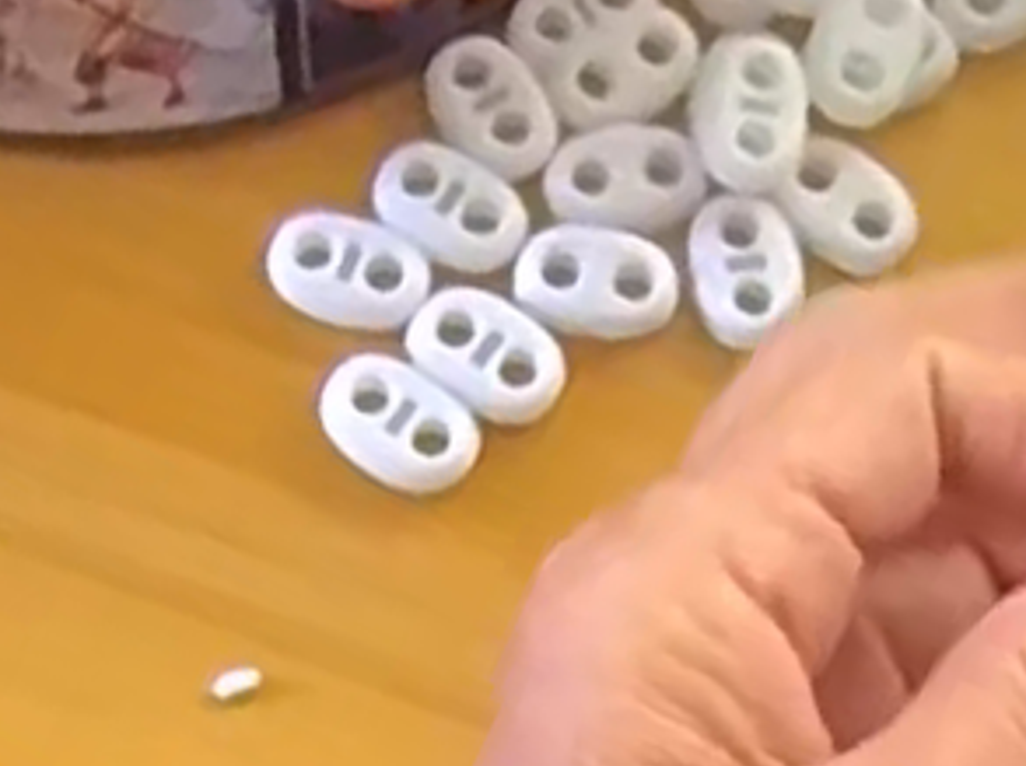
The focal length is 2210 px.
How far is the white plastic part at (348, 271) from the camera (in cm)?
30.9
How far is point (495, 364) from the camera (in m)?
0.302
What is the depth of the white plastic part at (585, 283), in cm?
30.6
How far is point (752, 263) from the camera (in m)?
0.305
